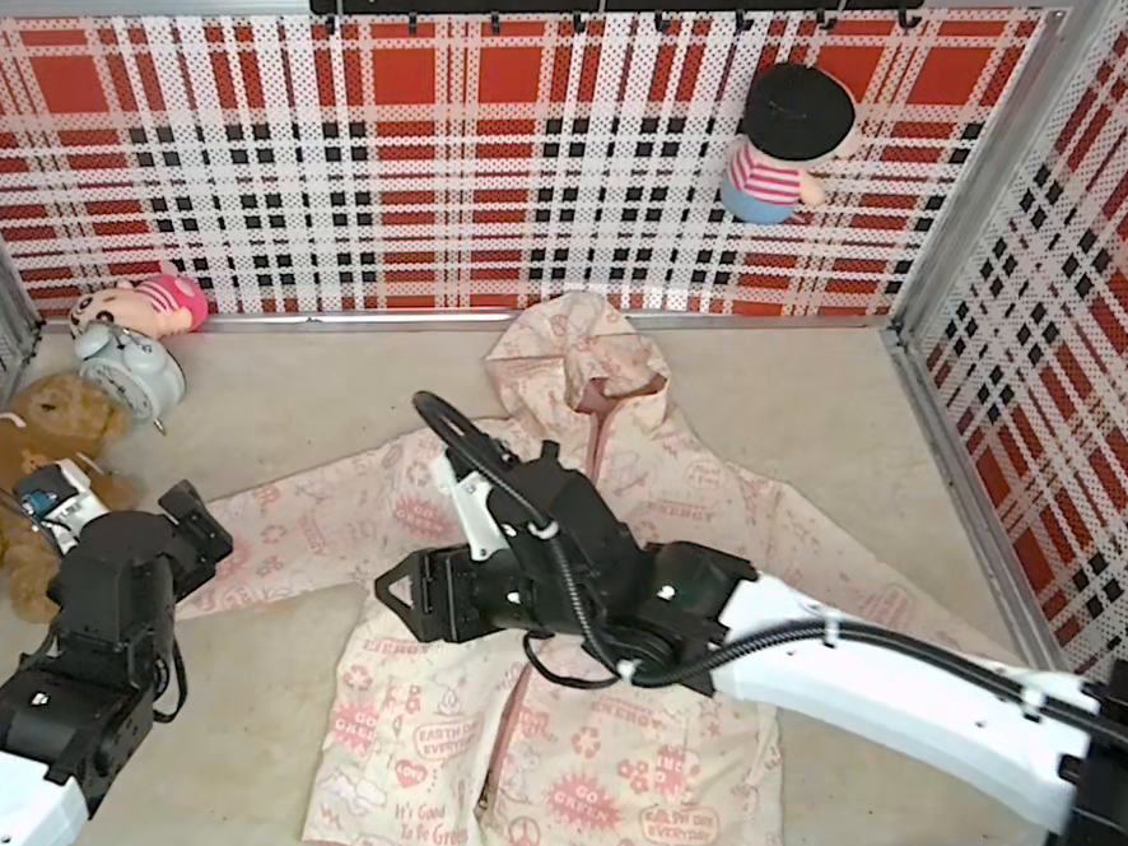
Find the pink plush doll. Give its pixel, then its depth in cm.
(159, 306), 117.7 cm
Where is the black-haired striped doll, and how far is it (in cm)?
(795, 115), 94.2 cm
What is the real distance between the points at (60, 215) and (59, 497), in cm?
60.4
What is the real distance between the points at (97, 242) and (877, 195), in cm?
97.3
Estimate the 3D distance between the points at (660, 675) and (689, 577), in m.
0.063
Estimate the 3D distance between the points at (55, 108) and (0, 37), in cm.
9.2
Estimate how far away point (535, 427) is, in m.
1.074
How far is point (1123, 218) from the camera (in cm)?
90.0
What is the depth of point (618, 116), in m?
1.056
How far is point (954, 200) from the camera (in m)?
1.127
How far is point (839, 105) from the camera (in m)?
0.944
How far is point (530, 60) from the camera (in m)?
0.996
